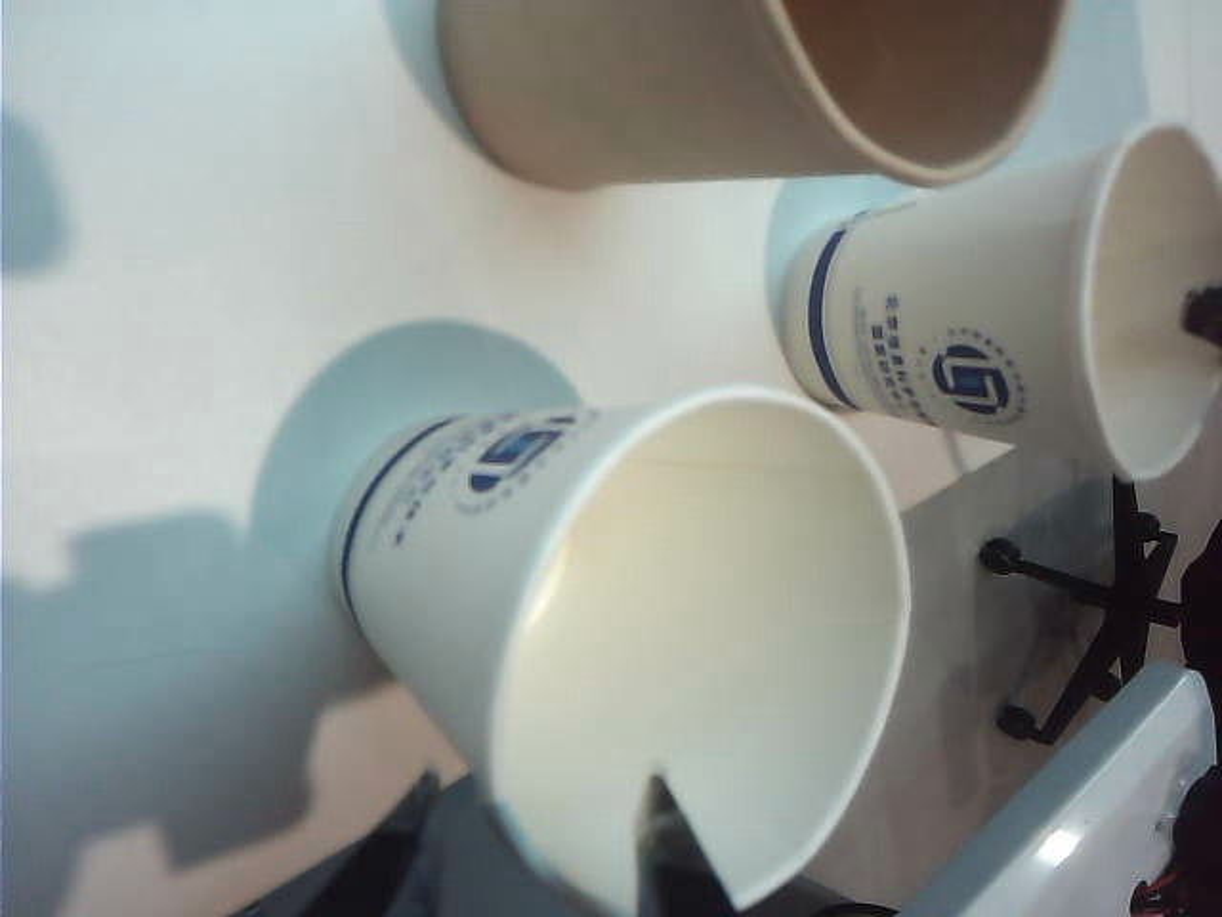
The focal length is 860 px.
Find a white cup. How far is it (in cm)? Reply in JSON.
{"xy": [999, 306], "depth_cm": 17.7}
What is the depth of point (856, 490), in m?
0.14
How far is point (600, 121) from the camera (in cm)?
14.2
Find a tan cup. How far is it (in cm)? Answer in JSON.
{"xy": [583, 94], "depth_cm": 14.0}
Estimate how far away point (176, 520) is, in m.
0.15
